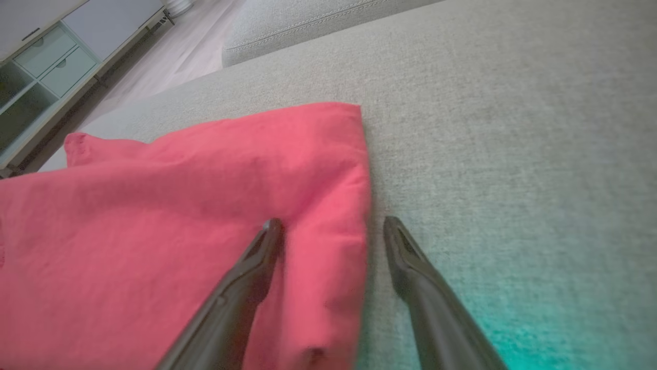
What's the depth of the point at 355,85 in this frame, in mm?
approximately 163mm
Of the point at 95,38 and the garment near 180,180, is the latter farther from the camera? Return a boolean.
false
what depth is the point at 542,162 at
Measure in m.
approximately 0.093m
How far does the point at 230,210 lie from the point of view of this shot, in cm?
approximately 10.4cm
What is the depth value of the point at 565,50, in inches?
approximately 4.7in
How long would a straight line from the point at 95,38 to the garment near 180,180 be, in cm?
approximately 262.2cm
